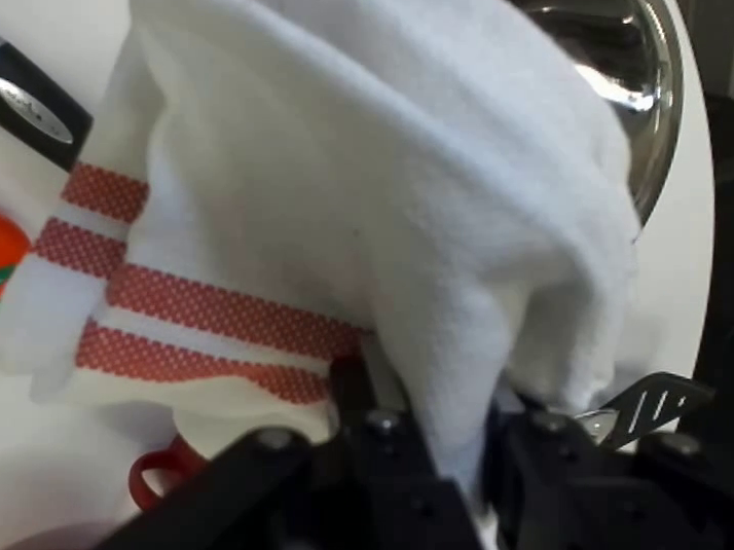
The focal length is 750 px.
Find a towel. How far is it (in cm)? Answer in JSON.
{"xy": [349, 176], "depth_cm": 13.5}
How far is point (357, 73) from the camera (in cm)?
12.6
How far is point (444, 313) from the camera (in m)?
0.13
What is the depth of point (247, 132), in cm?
14.2
